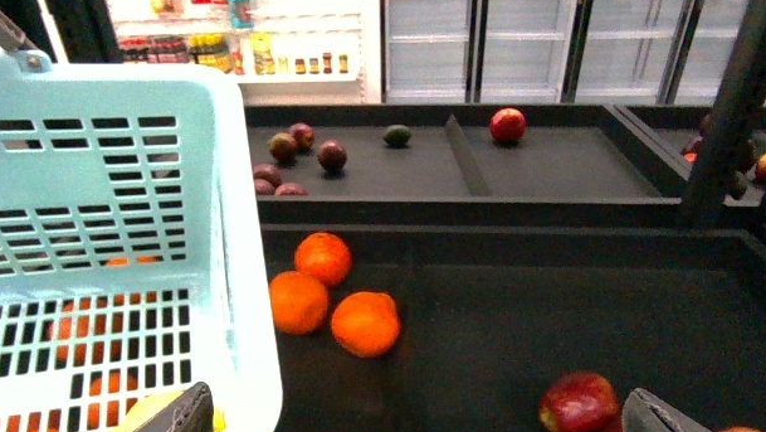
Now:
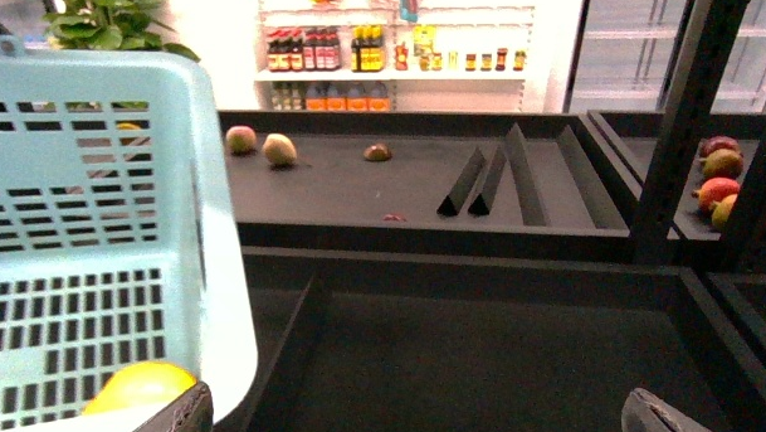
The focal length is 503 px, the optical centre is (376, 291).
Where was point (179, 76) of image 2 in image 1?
moved
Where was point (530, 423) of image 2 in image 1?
out of view
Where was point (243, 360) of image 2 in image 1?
moved
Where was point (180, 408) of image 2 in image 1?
on the gripper
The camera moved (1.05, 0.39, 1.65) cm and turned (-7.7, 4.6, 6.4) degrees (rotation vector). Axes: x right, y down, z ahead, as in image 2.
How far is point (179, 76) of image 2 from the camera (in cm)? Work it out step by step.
Match in image 1: it moved, so can't triangulate
Estimated depth ≈ 34.2 cm
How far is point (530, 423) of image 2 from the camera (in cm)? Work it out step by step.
Match in image 1: out of view, so can't triangulate
Estimated depth ≈ 62.8 cm
